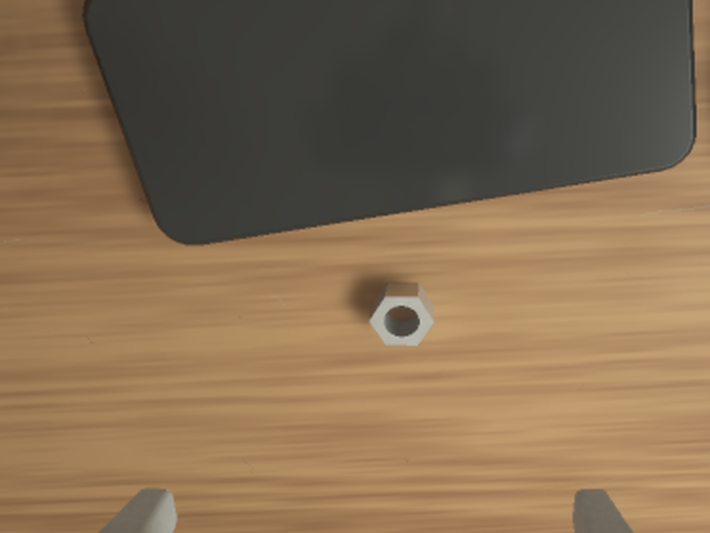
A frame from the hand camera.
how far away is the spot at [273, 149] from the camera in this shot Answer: 18.6 centimetres
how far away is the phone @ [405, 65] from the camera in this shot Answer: 17.1 centimetres
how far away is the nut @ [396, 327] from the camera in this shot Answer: 21.1 centimetres
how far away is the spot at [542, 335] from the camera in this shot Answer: 21.2 centimetres
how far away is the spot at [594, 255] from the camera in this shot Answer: 19.8 centimetres
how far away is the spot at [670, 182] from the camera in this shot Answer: 18.5 centimetres
